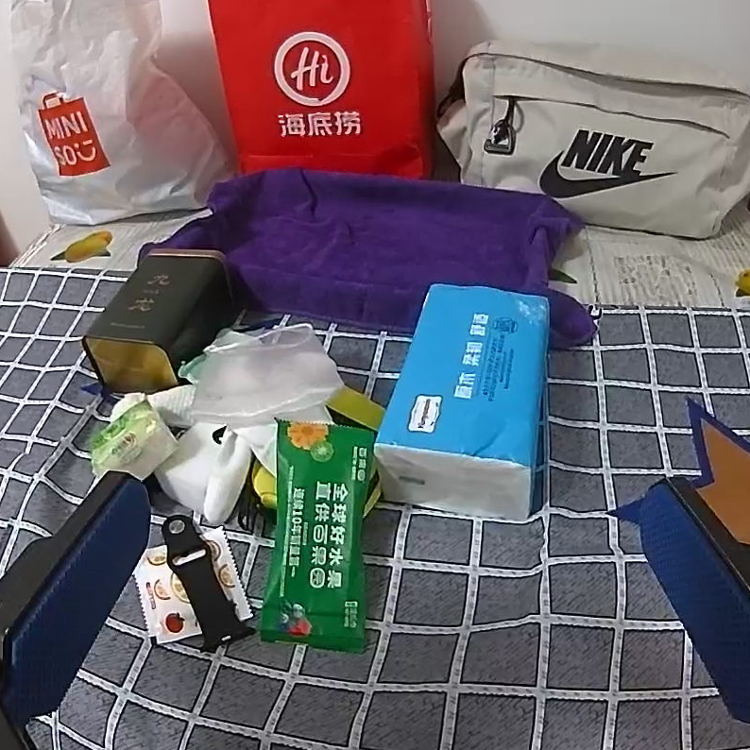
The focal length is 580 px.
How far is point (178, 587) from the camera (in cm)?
29.5
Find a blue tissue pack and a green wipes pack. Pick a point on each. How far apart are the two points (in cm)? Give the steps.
Blue tissue pack: pixel (458, 437), depth ≈ 31.0 cm
Green wipes pack: pixel (316, 587), depth ≈ 28.4 cm
Offset across the image ≈ 10.9 cm
Depth offset = 31.0 - 28.4 = 2.6 cm
Distance = √(offset across the image² + depth offset²) = √(10.9² + 2.6²) = 11.2 cm
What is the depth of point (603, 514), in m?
0.318
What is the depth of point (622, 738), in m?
0.210
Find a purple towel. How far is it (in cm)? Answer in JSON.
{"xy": [322, 246], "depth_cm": 57.8}
